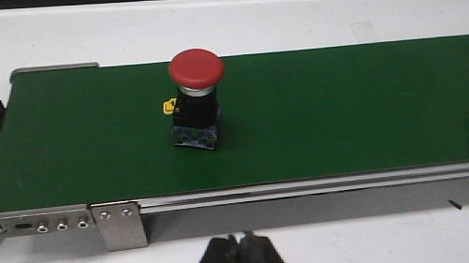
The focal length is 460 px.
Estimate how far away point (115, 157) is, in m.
0.365
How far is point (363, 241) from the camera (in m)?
0.402
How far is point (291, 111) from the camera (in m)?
0.396
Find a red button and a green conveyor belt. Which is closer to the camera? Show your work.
Red button: at (197, 69), depth ≈ 32.4 cm
Green conveyor belt: at (317, 112), depth ≈ 39.6 cm
Depths: 32.4 < 39.6
Closer: red button
